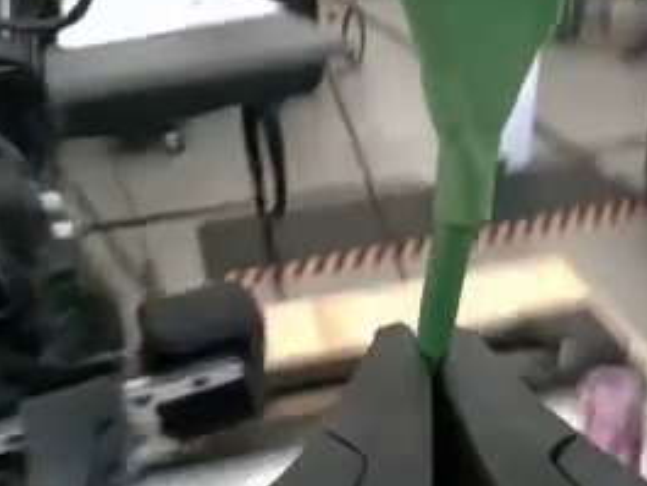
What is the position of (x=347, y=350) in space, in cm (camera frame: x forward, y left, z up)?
(58.2, -1.9, -7.9)

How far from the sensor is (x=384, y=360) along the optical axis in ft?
0.305

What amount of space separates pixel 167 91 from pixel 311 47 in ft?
0.547

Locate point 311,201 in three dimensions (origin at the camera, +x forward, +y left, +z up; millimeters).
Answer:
(2838, 38, 149)

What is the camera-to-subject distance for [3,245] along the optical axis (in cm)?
21.8

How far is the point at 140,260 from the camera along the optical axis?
2.489 m

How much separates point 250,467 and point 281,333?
0.446 feet

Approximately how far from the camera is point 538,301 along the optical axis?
0.629 m

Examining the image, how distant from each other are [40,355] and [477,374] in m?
0.188

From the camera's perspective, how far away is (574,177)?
2904 millimetres

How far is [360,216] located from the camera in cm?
270.6

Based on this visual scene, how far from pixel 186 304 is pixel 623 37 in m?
4.652

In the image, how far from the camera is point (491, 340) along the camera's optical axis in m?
0.581

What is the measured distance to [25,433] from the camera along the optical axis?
0.237 metres

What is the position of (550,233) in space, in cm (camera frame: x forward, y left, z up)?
(254.2, -74.2, 3.2)

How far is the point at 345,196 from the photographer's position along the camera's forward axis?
9.345 feet

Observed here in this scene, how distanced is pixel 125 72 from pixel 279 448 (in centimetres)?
45.1

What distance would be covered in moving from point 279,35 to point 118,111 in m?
0.211
